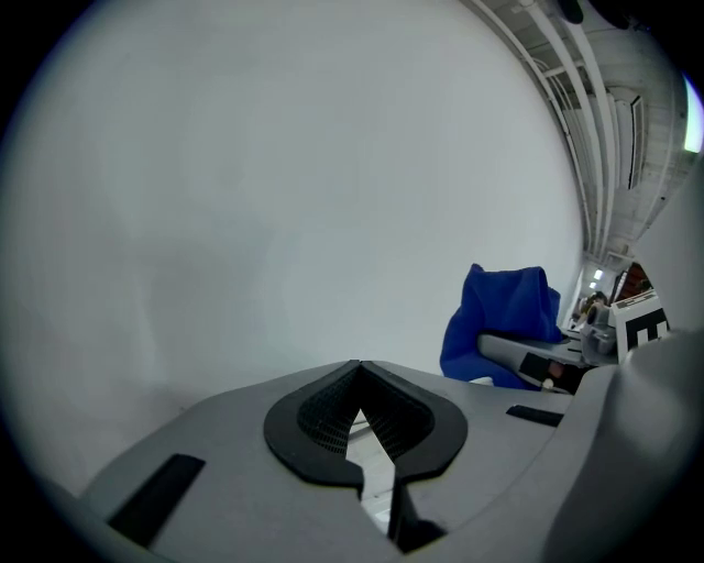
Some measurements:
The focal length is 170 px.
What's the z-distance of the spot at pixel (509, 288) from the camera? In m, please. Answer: Approximately 0.116m.
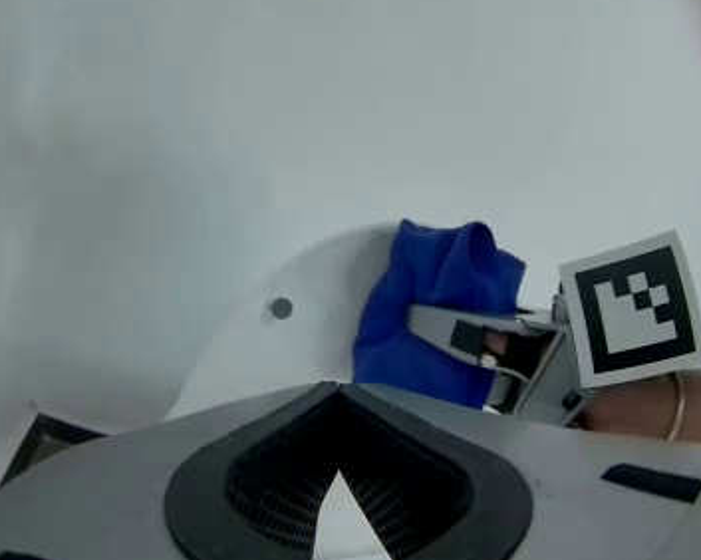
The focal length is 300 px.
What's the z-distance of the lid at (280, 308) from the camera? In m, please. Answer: Approximately 0.217m.
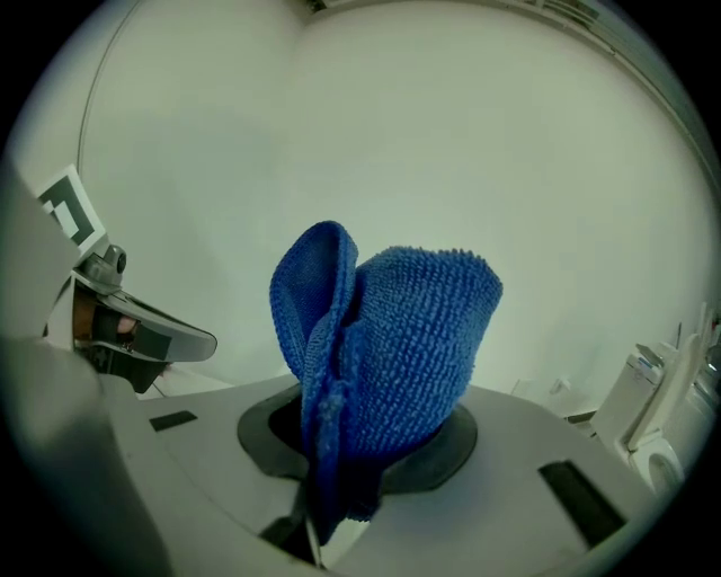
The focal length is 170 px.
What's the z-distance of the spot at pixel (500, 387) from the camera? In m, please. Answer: Approximately 0.561m.
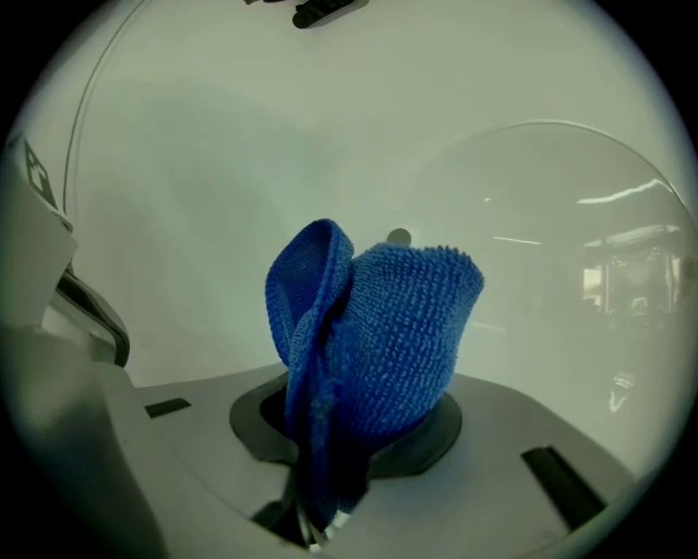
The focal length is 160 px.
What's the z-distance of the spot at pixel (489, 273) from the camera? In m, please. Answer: Approximately 0.283m.
